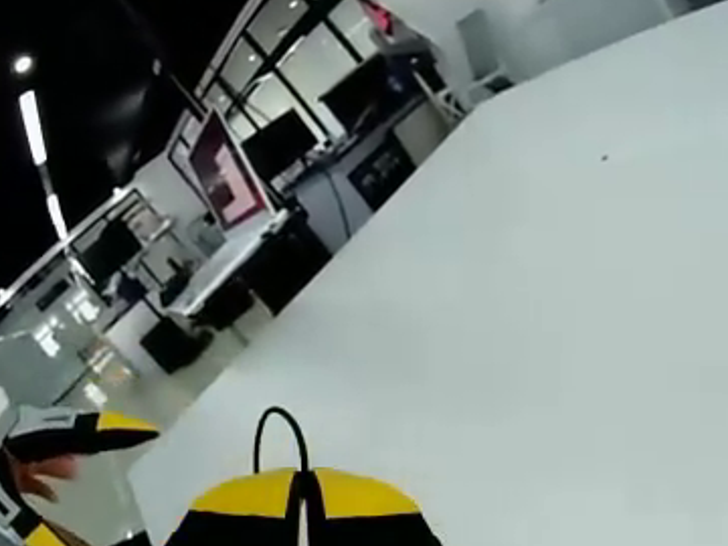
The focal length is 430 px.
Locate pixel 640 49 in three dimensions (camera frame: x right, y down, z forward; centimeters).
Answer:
(55.5, -41.8, 62.1)

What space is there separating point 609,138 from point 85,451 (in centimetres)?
63.0

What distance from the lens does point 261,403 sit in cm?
47.0

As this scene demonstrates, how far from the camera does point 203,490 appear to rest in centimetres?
37.5

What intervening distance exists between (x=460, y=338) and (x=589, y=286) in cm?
11.6

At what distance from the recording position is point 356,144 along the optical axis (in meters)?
2.195

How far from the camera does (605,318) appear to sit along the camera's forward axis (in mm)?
260

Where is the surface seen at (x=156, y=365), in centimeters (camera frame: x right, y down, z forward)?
(-181.2, 83.6, 341.6)

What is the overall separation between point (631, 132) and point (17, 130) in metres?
3.891

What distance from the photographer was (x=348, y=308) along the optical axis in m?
0.548

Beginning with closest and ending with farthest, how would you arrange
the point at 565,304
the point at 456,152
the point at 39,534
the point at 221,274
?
the point at 39,534 → the point at 565,304 → the point at 221,274 → the point at 456,152

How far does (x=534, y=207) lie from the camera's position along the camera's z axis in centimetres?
44.9

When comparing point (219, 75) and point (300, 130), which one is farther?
point (219, 75)

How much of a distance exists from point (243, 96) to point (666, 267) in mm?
4693

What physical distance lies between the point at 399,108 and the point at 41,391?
501.1 centimetres

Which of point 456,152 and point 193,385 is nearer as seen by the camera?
point 456,152

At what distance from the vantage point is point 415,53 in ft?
7.495

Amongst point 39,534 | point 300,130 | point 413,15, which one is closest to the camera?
point 39,534

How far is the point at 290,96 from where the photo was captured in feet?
13.205

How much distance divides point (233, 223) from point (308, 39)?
10.776 feet

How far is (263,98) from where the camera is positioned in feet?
13.698

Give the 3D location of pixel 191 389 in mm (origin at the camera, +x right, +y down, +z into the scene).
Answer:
(-1225, 853, 2829)

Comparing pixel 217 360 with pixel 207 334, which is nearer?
pixel 217 360
